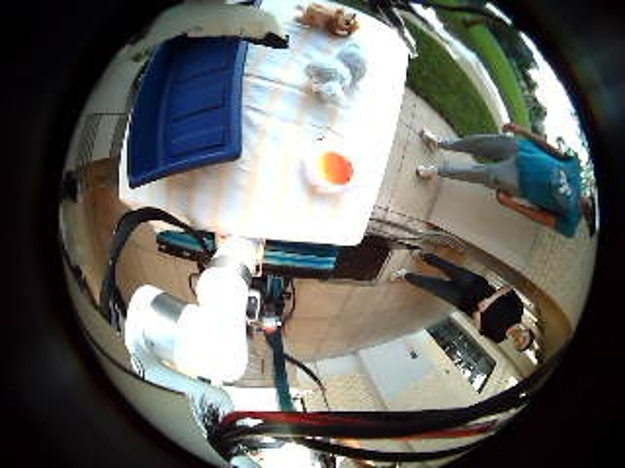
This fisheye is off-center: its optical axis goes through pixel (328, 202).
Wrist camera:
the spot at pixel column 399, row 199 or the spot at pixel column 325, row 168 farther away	the spot at pixel column 399, row 199
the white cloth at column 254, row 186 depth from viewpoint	10.6 inches
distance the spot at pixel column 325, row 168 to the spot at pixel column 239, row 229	8.7 inches
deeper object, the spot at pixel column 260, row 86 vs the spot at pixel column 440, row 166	the spot at pixel column 440, row 166
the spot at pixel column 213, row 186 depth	9.6 inches
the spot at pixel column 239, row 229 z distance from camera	11.1 inches
